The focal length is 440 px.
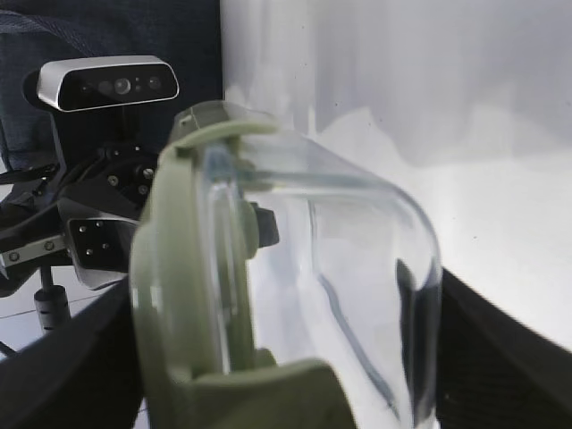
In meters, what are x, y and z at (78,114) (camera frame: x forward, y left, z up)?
(0.266, 0.126, 0.050)

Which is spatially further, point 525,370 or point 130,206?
point 130,206

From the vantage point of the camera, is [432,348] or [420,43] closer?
[432,348]

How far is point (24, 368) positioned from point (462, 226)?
18.4 centimetres

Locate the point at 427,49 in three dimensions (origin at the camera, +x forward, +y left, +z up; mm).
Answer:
(214, -68, 72)

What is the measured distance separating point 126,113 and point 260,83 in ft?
0.428

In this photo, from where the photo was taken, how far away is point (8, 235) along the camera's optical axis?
0.650 feet

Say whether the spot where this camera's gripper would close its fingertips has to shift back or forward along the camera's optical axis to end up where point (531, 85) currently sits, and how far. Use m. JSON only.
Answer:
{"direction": "forward", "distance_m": 0.049}

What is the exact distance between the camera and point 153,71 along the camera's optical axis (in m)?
0.282

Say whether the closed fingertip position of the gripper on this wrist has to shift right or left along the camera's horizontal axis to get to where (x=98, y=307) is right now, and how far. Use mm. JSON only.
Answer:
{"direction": "left", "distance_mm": 39}

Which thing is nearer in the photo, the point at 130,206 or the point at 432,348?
the point at 432,348

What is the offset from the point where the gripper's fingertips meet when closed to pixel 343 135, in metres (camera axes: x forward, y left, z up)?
(0.161, -0.037, 0.066)

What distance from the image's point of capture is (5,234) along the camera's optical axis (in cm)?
19.8

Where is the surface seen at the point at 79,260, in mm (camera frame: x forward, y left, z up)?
(198, 93, -28)

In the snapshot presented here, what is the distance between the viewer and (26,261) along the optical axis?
0.667 feet

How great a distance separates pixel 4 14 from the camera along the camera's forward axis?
34.6 cm

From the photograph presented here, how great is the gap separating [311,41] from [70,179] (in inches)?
7.00

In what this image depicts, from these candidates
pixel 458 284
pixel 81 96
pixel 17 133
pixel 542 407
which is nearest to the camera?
pixel 542 407

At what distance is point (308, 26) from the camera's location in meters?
0.300

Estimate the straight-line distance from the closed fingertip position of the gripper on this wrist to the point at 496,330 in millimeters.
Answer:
55

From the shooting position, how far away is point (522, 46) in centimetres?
17.0

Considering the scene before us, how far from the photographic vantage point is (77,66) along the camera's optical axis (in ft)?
0.830

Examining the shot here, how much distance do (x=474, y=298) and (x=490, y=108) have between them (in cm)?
11.8

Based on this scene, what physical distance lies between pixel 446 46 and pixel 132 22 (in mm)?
288

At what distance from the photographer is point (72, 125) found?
267 millimetres

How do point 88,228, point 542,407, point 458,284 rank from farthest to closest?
point 88,228, point 458,284, point 542,407

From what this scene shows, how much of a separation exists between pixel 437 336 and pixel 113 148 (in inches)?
8.79
